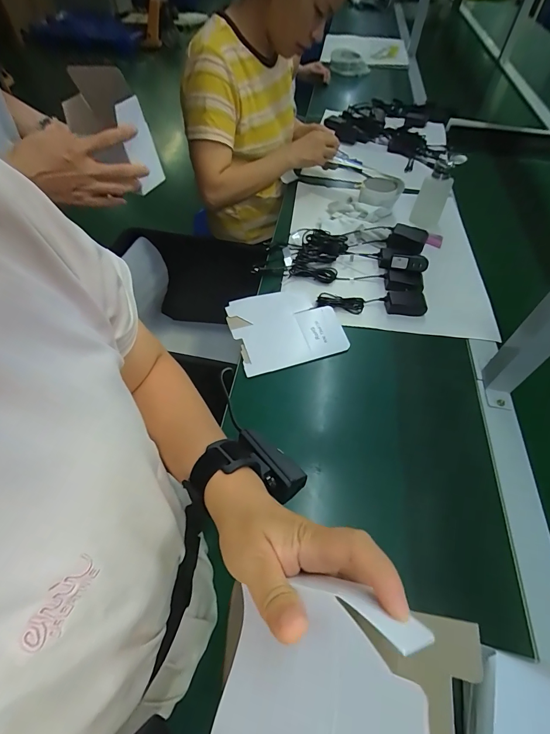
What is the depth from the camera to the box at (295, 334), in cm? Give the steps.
Edges: (232, 337), (334, 310)
Real span parallel to the image plane ≈ 19.1 cm
Span in pixels = √((334 - 232)² + (337 - 310)²) = 106 px
Focal length ≈ 350 px
Depth = focal length · real span / span in pixels = 350 · 19.1 / 106 = 63.1 cm
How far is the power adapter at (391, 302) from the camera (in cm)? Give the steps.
Edges: (316, 304), (426, 304)
Real span parallel to the image plane ≈ 21.2 cm
Span in pixels = 426 - 316 = 110 px
Depth = focal length · real span / span in pixels = 350 · 21.2 / 110 = 67.5 cm
